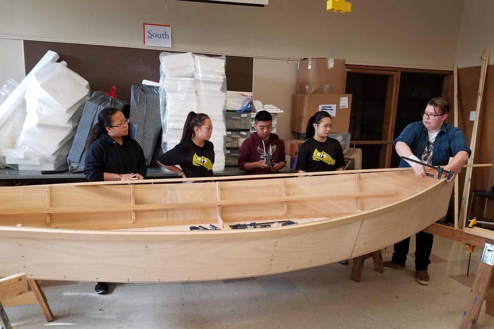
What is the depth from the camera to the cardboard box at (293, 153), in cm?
393.8
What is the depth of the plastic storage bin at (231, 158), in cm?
375.0
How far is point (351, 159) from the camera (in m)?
4.059
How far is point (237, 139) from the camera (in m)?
3.711
